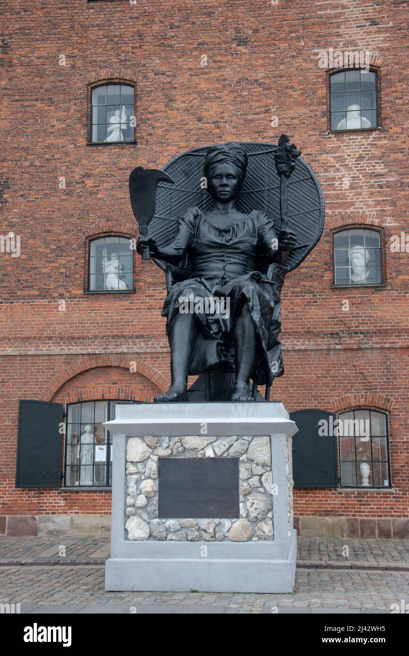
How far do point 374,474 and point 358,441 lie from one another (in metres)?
0.60

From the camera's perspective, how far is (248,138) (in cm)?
1345

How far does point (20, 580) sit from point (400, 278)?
8.54 m

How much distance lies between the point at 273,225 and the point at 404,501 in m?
7.04

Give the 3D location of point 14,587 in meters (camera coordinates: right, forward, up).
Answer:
(-1.68, 6.45, -2.30)

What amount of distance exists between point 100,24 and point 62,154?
8.88 ft

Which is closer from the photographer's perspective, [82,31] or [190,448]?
[190,448]

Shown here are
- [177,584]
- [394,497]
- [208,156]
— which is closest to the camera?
[177,584]

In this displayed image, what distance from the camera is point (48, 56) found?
14.2 metres

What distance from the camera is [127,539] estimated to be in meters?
5.95

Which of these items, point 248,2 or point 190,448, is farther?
point 248,2

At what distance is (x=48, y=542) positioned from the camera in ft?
39.1

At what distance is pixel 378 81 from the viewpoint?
13.5 metres

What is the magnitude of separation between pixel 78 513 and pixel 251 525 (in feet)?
25.4

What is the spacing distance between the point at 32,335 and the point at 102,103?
474 cm

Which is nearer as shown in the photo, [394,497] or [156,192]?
[156,192]

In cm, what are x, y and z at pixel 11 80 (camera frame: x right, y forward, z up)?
(-374, 1417, 481)

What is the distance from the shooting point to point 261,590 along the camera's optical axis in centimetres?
568

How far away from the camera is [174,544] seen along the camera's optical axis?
5.83 m

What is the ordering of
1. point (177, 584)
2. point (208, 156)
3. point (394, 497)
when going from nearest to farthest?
point (177, 584)
point (208, 156)
point (394, 497)

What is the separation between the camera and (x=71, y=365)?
13.3 meters

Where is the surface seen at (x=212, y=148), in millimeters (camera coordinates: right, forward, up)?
(84, 7414, 1819)

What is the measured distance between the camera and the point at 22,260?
13.7 meters
